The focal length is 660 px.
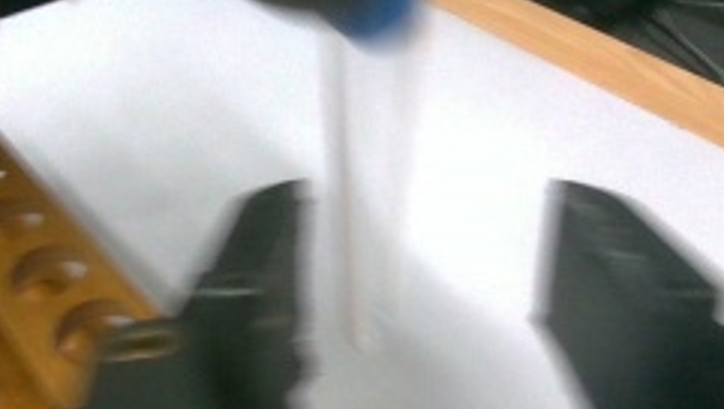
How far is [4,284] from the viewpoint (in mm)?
196

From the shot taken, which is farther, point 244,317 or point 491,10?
point 491,10

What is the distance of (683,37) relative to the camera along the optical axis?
1.72 metres

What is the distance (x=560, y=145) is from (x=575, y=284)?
30.8 cm

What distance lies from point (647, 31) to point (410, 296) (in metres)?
1.69

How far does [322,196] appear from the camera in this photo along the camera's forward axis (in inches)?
13.78

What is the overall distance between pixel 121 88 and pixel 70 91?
0.03 metres

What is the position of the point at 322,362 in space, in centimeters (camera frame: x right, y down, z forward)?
(-1.6, 6.7, 27.7)

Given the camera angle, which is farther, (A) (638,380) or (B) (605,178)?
(B) (605,178)

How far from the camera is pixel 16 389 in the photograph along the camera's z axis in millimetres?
247

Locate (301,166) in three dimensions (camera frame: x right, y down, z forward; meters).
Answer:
(-0.034, -0.021, 0.366)

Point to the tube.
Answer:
(346, 202)

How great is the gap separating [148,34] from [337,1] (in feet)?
1.38

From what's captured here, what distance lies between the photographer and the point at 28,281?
20.1 centimetres

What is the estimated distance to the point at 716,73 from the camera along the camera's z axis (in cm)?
159.5

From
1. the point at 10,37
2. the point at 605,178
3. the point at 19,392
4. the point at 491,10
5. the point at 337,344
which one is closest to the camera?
the point at 19,392

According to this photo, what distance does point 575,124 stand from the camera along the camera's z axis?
0.40 metres

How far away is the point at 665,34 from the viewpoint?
1.73 m
